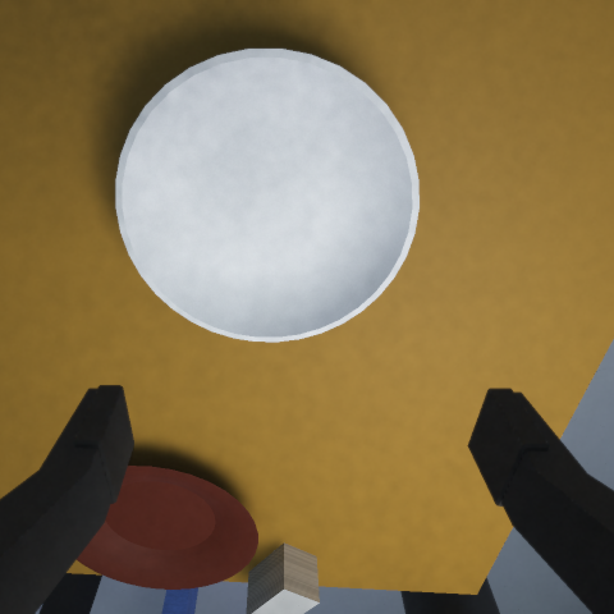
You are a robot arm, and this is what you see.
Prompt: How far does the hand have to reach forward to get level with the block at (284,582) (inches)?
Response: 4 in

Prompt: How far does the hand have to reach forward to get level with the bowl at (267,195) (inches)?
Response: 5 in

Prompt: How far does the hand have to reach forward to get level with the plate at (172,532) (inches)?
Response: 5 in

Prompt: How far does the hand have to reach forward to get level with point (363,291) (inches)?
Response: 5 in

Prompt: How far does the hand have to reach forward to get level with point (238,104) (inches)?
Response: 5 in

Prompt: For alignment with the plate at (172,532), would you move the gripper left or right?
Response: left

